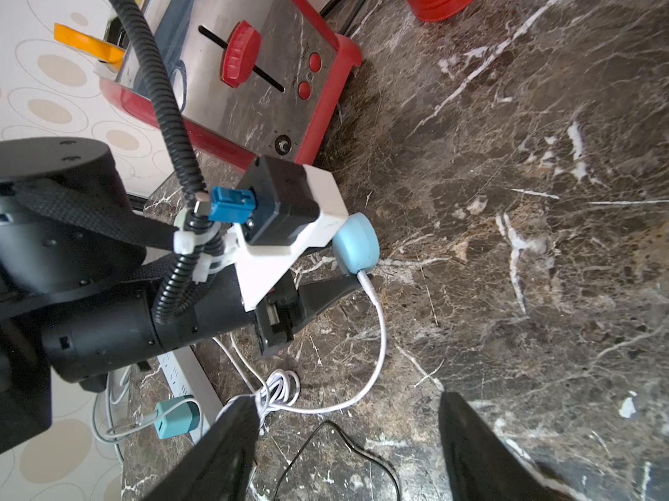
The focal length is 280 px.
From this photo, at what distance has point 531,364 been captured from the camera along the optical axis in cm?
18.7

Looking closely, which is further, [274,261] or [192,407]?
[192,407]

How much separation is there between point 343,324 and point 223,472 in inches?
8.96

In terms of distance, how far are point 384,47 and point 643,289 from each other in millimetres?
308

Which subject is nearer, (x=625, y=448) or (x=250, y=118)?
(x=625, y=448)

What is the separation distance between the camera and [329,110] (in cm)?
31.2

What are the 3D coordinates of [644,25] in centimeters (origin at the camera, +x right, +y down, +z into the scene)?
(20.1, -13.7, 17.1)

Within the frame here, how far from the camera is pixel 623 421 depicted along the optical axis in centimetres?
15.5

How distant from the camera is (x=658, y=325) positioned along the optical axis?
0.151 meters

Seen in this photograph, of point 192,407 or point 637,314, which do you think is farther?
point 192,407

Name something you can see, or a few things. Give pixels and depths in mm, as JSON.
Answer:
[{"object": "case", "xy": [356, 244], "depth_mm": 212}]

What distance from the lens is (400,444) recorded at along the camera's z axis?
0.240 m

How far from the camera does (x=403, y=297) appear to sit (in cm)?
25.6

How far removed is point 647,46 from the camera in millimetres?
169

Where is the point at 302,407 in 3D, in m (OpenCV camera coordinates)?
(-0.035, 0.165, 0.319)

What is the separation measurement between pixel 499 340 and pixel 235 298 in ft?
0.623

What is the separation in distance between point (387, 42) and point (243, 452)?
0.364 meters

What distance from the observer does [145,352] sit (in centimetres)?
17.6
